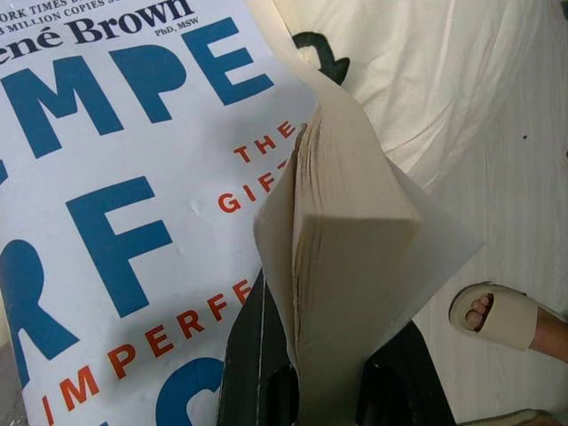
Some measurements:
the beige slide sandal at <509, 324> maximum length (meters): 0.154
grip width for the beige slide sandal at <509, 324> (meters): 0.106
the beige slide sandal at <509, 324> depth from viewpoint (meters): 0.653
